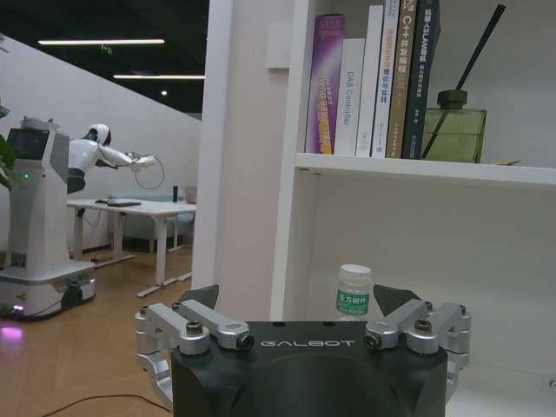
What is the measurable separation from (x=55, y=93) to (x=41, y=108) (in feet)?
0.797

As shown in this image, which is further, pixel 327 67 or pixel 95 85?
pixel 95 85

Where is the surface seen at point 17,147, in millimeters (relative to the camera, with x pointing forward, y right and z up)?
(2190, -1683, 421)

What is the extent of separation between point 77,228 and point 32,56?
1738 millimetres

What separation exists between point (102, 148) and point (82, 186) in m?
0.333

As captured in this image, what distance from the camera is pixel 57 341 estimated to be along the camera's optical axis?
2.039 metres

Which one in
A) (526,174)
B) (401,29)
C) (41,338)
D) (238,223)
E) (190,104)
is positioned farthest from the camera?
(190,104)

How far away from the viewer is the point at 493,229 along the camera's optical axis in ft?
1.991

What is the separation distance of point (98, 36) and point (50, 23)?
2.523 ft

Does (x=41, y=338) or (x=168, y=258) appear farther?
(x=168, y=258)

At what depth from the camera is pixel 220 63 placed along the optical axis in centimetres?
71.9

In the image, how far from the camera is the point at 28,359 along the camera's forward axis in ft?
6.015

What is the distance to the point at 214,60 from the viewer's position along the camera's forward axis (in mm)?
722

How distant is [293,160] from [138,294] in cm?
279.5

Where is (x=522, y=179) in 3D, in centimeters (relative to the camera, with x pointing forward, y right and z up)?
(38.8, 28.3, 3.8)

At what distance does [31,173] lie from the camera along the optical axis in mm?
2196

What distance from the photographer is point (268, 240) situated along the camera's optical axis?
0.728 m

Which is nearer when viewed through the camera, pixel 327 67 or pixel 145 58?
pixel 327 67

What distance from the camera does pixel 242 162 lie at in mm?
731

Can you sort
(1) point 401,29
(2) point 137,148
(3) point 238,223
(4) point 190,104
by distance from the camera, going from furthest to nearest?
(4) point 190,104, (2) point 137,148, (3) point 238,223, (1) point 401,29

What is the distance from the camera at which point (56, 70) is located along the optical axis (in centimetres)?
353.5

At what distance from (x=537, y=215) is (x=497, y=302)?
170 millimetres

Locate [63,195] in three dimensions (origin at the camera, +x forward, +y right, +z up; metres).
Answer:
(2.376, -1.501, 0.115)
